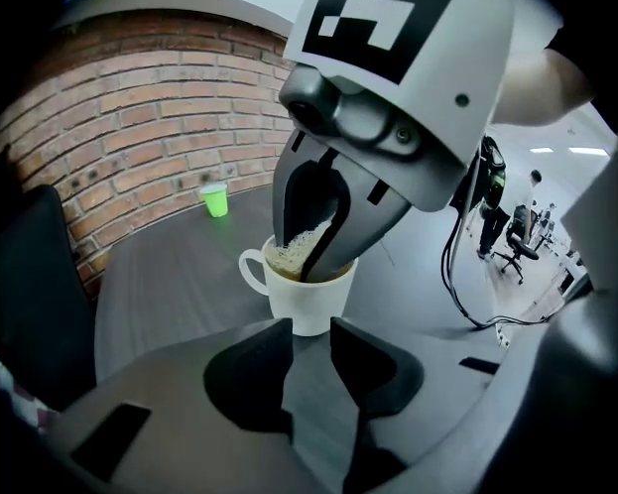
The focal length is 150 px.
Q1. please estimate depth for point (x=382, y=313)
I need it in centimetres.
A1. 17.9 centimeters.

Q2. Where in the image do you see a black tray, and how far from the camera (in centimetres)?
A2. Not visible.

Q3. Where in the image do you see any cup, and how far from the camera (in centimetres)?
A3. (x=307, y=302), 11.5 centimeters

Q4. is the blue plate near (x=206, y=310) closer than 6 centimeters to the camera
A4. Not in the image.

